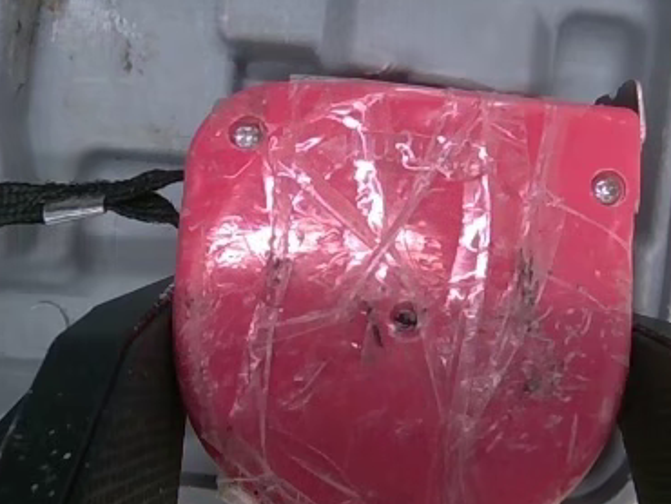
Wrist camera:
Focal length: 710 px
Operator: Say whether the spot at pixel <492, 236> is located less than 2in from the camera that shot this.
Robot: No.
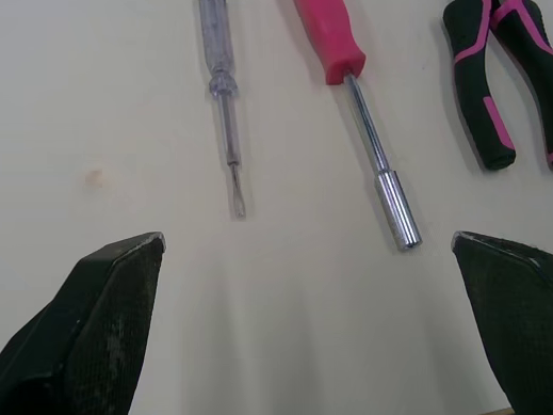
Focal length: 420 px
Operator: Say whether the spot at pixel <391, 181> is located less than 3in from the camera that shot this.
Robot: No.
